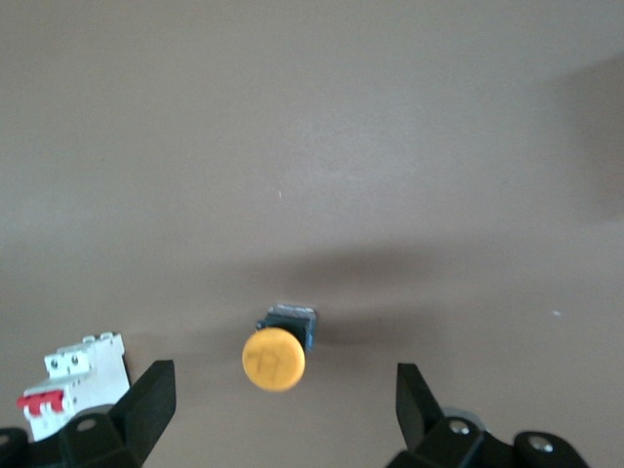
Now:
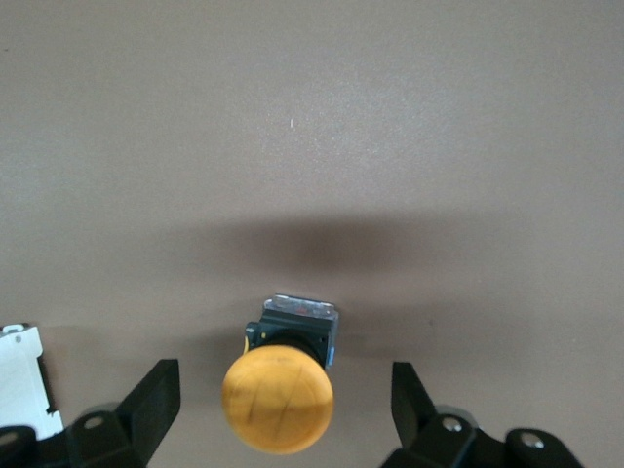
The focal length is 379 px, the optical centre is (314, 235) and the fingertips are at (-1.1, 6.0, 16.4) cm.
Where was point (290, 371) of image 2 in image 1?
[279, 342]
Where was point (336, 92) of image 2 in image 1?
[307, 174]
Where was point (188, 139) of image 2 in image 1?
[215, 208]
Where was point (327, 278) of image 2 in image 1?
[309, 292]
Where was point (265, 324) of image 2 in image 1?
[268, 321]
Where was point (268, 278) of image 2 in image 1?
[270, 293]
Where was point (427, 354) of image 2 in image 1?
[378, 340]
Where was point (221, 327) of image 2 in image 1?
[241, 327]
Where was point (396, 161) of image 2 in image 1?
[348, 215]
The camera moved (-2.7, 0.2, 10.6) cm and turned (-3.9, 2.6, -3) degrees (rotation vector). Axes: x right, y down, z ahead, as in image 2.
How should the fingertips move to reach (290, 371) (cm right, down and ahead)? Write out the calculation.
Match in image 1: (279, 342)
Lens distortion: small
With the camera's turn undone = (279, 342) rotated by (3.9, -2.6, 3) degrees = (257, 313)
Parallax in y = 313 - 371 = -58 px
Pixels from centre = 313 - 235 = 78 px
Depth = (focal length · move down - pixels from centre · move ahead) / parallax = (379 · 0.2 - 78 · 10.6) / (-58) = (75.8 - 826.8) / (-58) = -751 / (-58) = 12.9 cm
Right of the camera = (x - centre x) · depth / focal length = (290 - 314) · 12.9 / 379 = -0.8 cm
Down from the camera = (y - centre y) · depth / focal length = (371 - 235) · 12.9 / 379 = 4.6 cm
From the fingertips = (right, down, depth) - fingertips = (-0.8, 4.6, 12.9) - (-1.1, 6.0, 16.4) = (0.3, -1.4, -3.5) cm
Between the fingers? maybe
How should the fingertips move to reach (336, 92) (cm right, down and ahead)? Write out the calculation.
Match in image 1: (307, 174)
Lens distortion: small
With the camera's turn undone = (307, 174) rotated by (3.9, -2.6, 3) degrees = (293, 146)
Parallax in y = 146 - 92 = 54 px
Pixels from centre = 146 - 235 = -89 px
Depth = (focal length · move down - pixels from centre · move ahead) / parallax = (379 · 0.2 - (-89) · 10.6) / 54 = (75.8 - (-943.4)) / 54 = 1019.2 / 54 = 18.9 cm
Right of the camera = (x - centre x) · depth / focal length = (336 - 314) · 18.9 / 379 = 1.1 cm
Down from the camera = (y - centre y) · depth / focal length = (92 - 235) · 18.9 / 379 = -7.1 cm
From the fingertips = (right, down, depth) - fingertips = (1.1, -7.1, 18.9) - (-1.1, 6.0, 16.4) = (2.2, -13.1, 2.5) cm
Between the fingers? no
